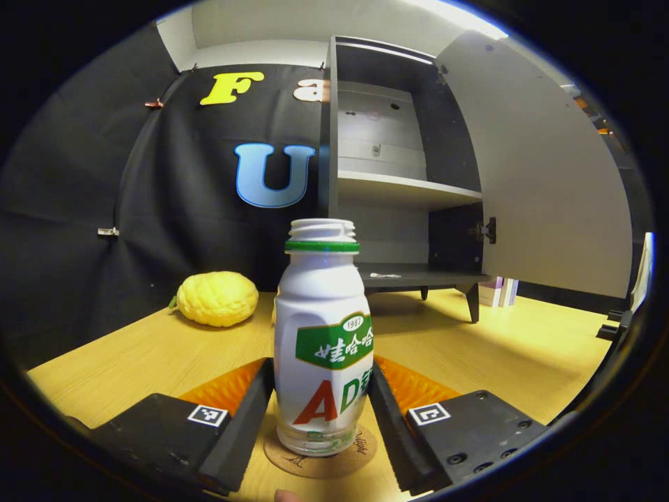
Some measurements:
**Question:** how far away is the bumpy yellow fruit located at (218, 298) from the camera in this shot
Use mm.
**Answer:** 381

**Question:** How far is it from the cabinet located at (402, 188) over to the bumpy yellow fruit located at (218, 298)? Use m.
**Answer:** 0.436

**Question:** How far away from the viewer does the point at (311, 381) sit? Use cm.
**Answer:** 8.6

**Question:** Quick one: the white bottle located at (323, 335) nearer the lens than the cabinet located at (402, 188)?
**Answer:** Yep.

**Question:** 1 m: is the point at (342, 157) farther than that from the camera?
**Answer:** Nope.

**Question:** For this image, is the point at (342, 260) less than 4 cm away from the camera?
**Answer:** Nope.

